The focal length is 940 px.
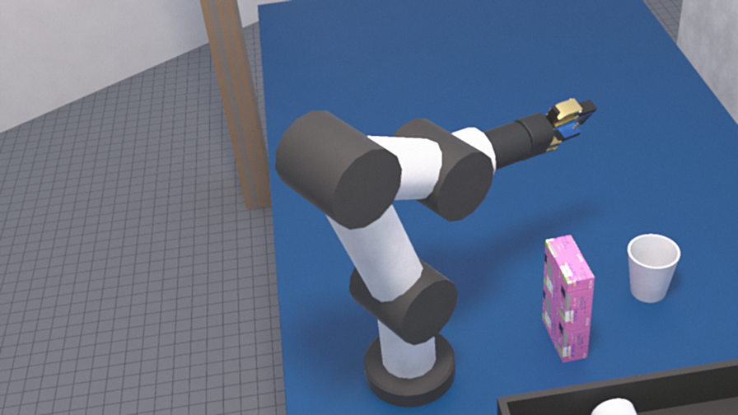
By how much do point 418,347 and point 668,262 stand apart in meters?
0.448

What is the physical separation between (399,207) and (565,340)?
1.517 ft

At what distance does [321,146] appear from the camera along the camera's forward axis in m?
1.077

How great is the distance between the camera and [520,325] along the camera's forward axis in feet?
4.881

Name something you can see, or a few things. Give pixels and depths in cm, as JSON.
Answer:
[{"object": "cup", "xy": [651, 254], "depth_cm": 151.2}, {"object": "box", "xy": [567, 298], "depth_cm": 133.4}]

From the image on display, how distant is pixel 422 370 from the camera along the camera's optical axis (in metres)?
1.376

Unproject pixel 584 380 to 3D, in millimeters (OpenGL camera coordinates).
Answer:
(320, -257, -1393)

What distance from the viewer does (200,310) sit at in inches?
103.32

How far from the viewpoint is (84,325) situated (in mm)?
2620

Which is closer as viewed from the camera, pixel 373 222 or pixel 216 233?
pixel 373 222

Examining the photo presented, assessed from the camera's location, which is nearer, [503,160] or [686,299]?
[503,160]

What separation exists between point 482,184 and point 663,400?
404 mm

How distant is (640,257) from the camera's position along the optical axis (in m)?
1.514

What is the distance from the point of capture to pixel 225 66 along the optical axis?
262.1 centimetres

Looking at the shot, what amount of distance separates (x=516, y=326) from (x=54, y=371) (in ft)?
4.896

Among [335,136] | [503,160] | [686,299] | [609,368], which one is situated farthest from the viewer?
[686,299]

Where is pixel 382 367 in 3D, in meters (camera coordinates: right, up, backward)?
(0.020, -0.239, -1.401)

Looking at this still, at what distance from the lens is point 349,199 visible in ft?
3.514
